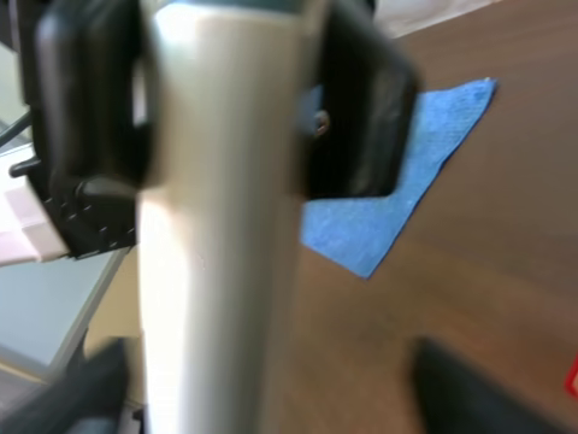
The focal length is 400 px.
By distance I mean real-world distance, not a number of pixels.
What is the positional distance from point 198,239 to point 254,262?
0.01m

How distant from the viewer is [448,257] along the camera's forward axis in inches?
16.59

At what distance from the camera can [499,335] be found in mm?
335

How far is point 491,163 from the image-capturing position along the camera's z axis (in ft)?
1.49

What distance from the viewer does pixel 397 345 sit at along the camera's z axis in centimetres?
40.4

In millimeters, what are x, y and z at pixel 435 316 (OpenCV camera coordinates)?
(143, 97, 392)

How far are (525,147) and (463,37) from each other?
0.31 meters

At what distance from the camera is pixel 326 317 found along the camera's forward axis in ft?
1.67

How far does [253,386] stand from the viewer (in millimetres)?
79

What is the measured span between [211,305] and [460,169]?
18.60 inches

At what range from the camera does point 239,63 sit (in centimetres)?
6.1

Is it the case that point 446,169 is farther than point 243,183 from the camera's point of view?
Yes

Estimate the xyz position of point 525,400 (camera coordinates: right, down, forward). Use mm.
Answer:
(173, 135, 294)

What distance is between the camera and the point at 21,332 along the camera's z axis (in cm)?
180.5

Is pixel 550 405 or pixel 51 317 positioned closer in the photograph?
pixel 550 405

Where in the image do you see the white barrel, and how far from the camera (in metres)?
[218,241], 0.070 metres

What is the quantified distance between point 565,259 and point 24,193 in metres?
0.40

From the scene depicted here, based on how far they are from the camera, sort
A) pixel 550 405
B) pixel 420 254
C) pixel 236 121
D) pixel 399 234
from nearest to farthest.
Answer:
pixel 236 121 < pixel 550 405 < pixel 420 254 < pixel 399 234
